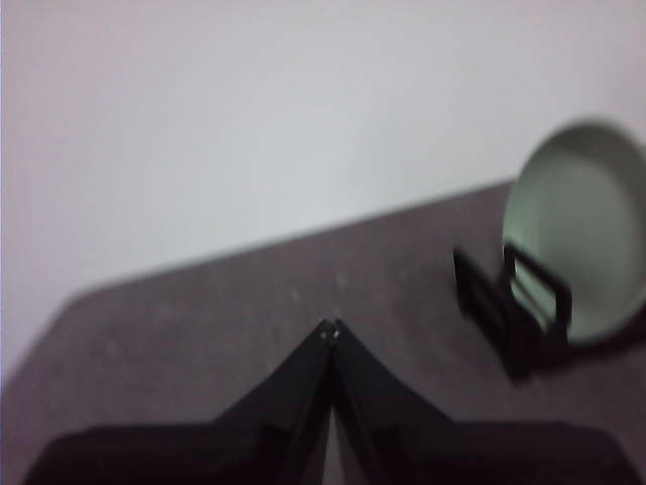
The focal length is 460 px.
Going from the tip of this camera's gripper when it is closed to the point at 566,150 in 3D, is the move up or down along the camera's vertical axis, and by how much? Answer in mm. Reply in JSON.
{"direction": "up", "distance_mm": 113}

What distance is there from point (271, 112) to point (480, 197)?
1.186 feet

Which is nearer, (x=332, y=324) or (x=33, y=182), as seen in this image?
(x=332, y=324)

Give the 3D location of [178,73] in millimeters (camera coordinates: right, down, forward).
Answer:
(-219, -244, 662)

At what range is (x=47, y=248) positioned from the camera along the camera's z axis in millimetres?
730

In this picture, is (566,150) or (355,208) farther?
(355,208)

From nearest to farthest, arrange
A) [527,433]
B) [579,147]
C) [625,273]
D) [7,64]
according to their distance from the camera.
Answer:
[527,433]
[625,273]
[579,147]
[7,64]

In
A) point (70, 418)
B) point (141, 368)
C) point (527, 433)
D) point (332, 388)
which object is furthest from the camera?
point (141, 368)

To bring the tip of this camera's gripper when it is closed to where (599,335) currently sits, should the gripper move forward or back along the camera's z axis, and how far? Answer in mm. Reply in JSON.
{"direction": "forward", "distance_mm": 233}

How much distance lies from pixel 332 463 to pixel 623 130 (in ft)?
1.11

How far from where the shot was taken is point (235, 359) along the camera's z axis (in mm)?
510

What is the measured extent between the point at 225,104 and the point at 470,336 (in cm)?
48.1

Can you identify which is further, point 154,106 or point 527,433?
point 154,106

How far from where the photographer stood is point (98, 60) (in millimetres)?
640

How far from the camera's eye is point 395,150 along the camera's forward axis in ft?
2.47

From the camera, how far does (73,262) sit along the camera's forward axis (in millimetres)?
746

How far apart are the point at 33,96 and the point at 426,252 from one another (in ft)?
1.93

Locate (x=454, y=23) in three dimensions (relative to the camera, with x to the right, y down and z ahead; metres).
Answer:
(0.185, -0.328, 0.689)

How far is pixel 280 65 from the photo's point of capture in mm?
678

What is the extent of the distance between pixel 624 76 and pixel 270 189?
2.016 ft

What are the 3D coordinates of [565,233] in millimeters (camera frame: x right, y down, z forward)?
(222, -9, 435)

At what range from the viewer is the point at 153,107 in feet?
2.21

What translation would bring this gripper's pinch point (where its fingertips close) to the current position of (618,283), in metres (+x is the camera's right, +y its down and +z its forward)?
(0.229, 0.005, 0.235)

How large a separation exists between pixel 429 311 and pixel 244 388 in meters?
0.21

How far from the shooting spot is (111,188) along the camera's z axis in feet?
2.33

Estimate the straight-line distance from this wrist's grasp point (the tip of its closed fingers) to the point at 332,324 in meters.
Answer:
0.007

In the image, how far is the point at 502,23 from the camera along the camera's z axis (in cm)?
69.9
